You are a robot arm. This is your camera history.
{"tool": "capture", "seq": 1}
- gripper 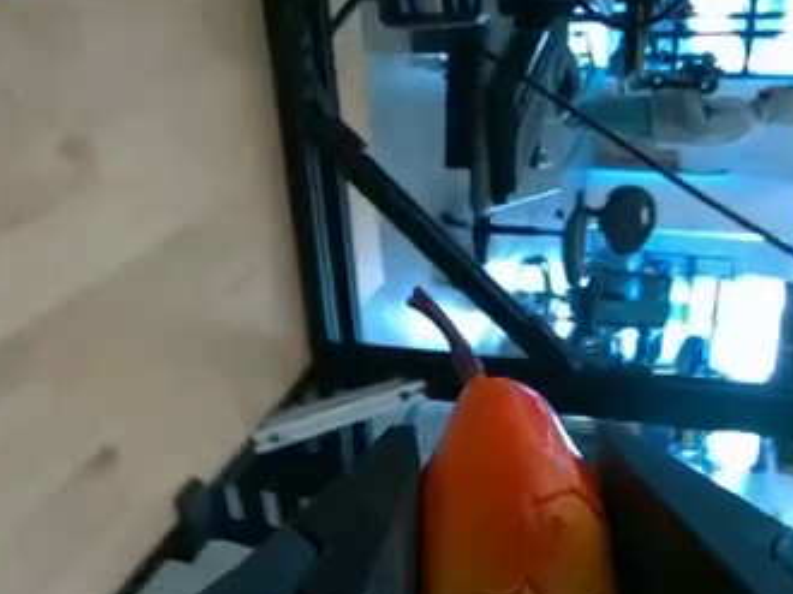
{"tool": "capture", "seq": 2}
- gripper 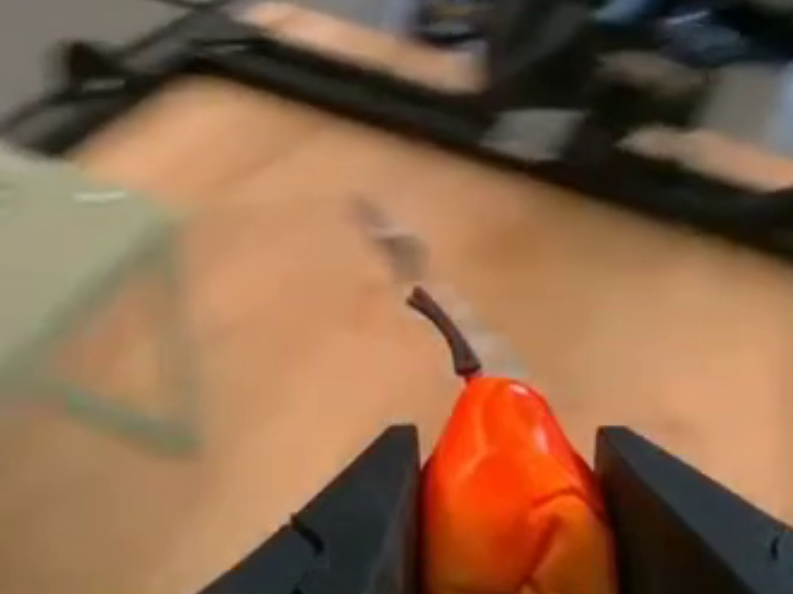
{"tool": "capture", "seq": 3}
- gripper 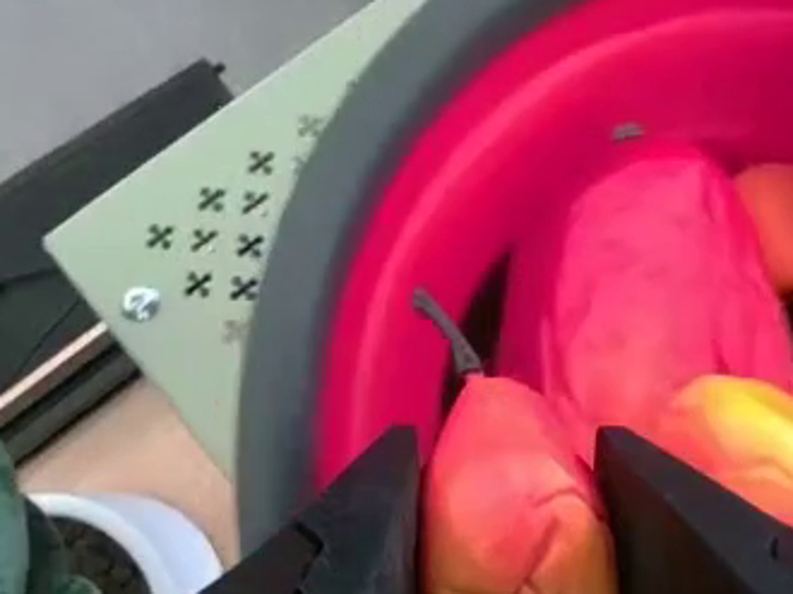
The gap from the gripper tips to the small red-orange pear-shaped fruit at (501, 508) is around 22 mm.
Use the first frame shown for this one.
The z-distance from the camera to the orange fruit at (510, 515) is 91 mm.
